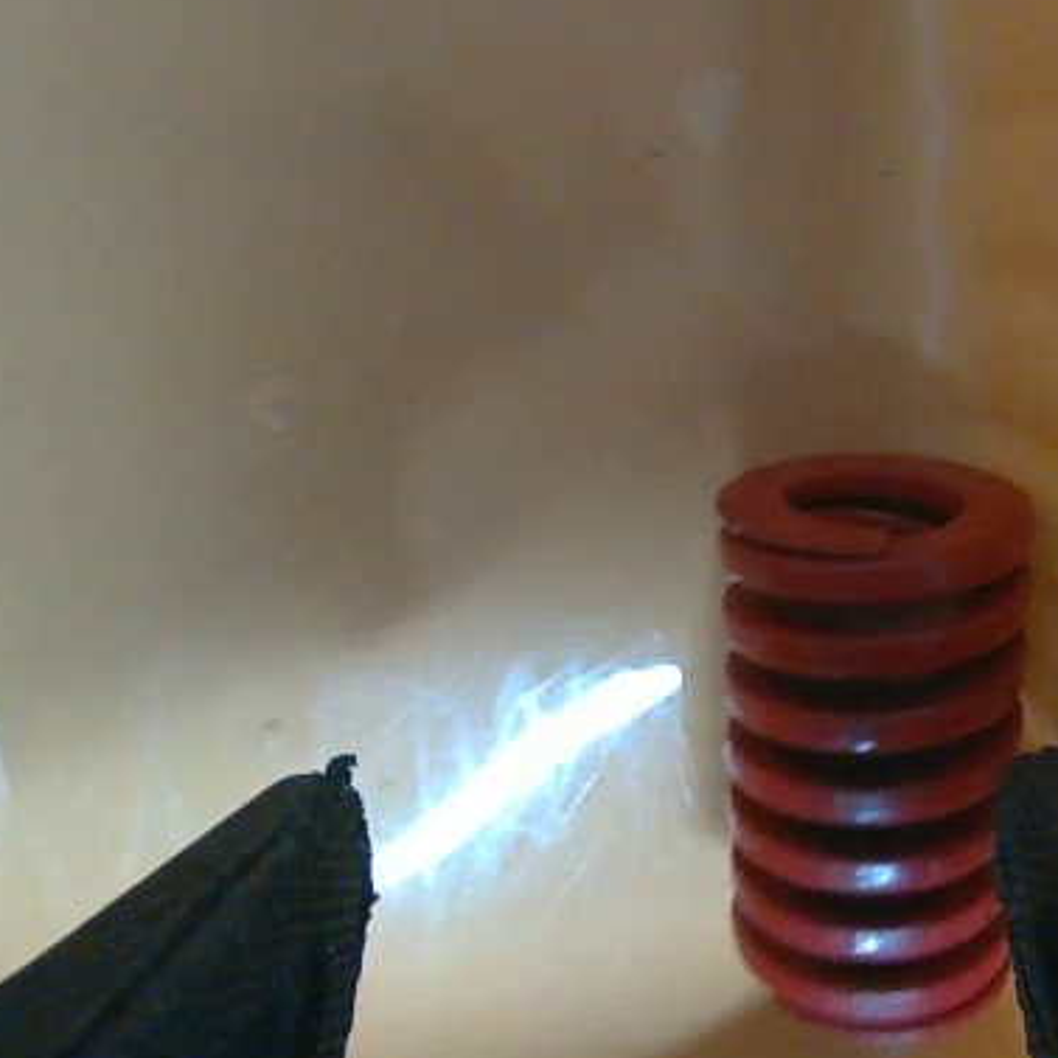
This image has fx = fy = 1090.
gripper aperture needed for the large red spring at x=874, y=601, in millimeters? 27 mm
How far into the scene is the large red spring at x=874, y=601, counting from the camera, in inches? 3.9 in
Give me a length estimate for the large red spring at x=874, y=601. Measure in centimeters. 5.6 cm
